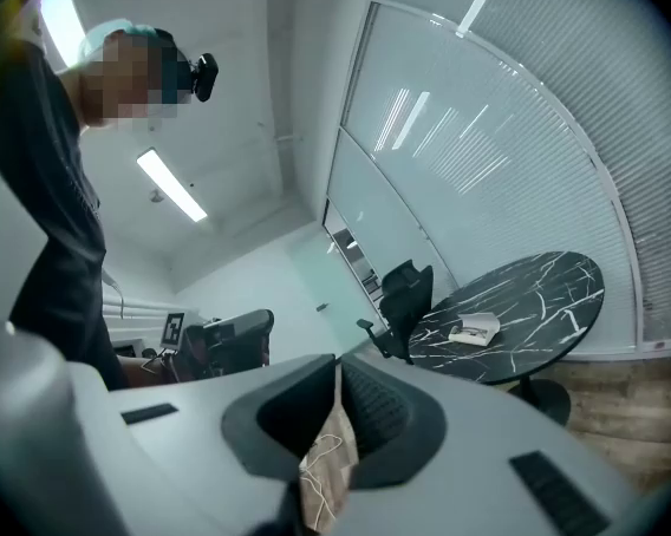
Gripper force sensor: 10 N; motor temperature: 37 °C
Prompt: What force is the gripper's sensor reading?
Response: The gripper's force sensor reads 10 N.

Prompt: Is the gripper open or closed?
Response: The gripper looks nearly closed, with only a narrow gap between its dark jaws.

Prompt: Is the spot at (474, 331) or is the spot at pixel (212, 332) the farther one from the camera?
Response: The spot at (474, 331)

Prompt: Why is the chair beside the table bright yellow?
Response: It isn't yellow; the chair is black.

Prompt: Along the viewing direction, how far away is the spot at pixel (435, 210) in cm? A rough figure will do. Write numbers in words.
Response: One hundred six centimetres

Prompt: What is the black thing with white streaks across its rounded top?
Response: A marble-patterned table

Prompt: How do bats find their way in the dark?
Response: Many bats use echolocation, making calls and listening for the echoes.

